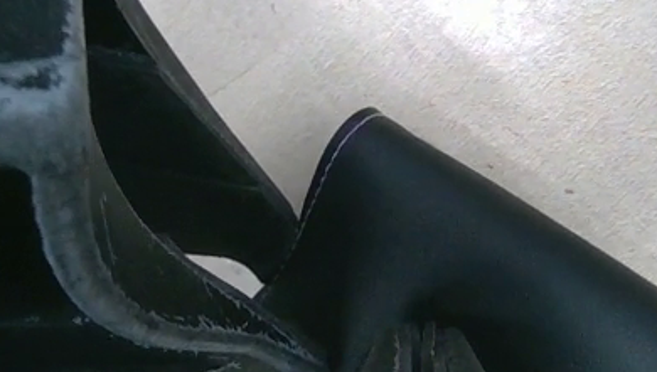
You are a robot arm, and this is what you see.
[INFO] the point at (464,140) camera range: 17.6 centimetres.
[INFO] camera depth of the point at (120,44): 12.9 centimetres.
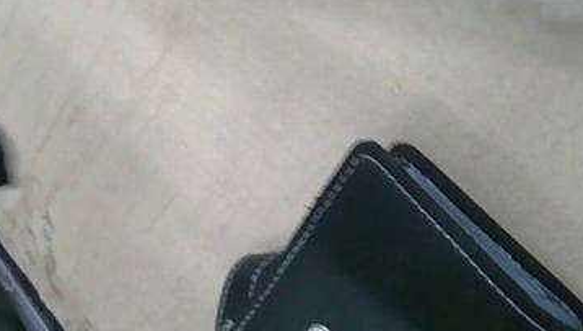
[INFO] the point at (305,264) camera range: 19.7 centimetres.
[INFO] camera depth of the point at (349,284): 18.8 centimetres.
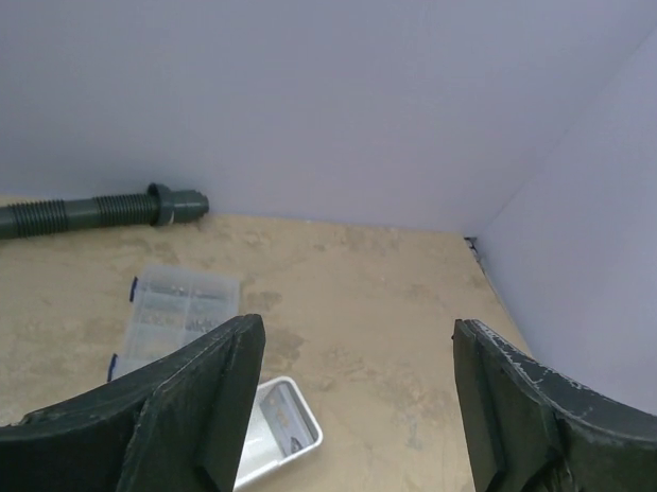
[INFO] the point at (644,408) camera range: 72.4 centimetres.
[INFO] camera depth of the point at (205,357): 10.5 centimetres.
